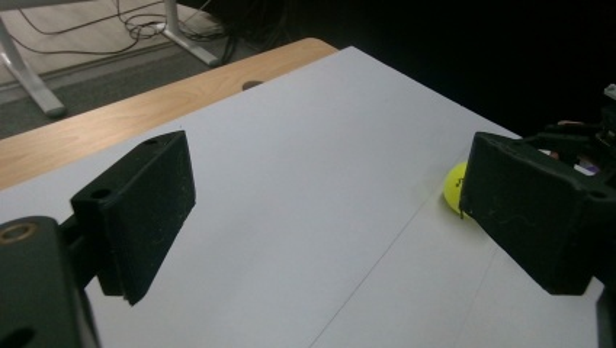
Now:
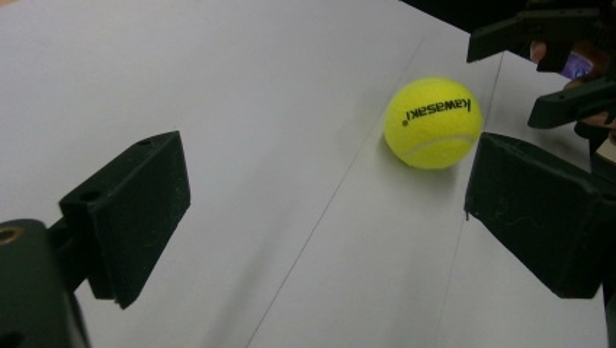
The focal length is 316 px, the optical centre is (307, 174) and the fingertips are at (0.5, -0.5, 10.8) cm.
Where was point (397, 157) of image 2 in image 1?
[451, 207]
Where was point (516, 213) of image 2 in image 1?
[509, 212]
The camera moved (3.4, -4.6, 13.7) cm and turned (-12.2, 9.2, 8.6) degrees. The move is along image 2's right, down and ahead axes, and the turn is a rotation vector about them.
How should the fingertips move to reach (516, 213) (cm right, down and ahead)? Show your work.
In image 1: (509, 212)
Lens distortion: small
Without the rotation = (509, 212) rotated by (12.2, -9.2, -8.6) degrees = (443, 119)
Shift in y = 119 - 213 = -94 px
Pixels from centre = 119 - 174 = -55 px
Depth = (focal length * move down - pixels from centre * move ahead) / shift = (316 * (-4.6) - (-55) * 13.7) / (-94) = (-1453.6 - (-753.5)) / (-94) = -700.1 / (-94) = 7.4 cm
Right of the camera = (x - centre x) * depth / focal length = (516 - 307) * 7.4 / 316 = 4.9 cm
Down from the camera = (y - centre y) * depth / focal length = (213 - 174) * 7.4 / 316 = 0.9 cm
Offset = (right, down, depth) - fingertips = (4.9, 0.9, 7.4) - (0.5, -0.5, 10.8) = (4.4, 1.4, -3.4) cm
Would the fingertips close on that exact spot? maybe
